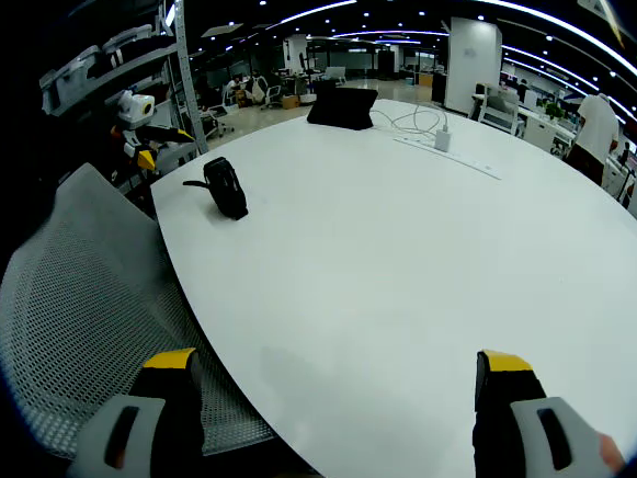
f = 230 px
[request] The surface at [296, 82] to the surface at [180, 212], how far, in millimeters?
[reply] Just about 4568 mm.
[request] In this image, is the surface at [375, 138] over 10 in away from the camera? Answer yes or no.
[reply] yes
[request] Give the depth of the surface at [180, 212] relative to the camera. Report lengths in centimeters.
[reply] It's roughly 40.7 cm from the lens.
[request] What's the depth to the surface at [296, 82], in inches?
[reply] I'd say 150.9 in.
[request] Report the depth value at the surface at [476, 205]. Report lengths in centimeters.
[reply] That's 33.8 cm.
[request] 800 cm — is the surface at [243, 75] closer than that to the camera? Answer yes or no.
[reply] yes
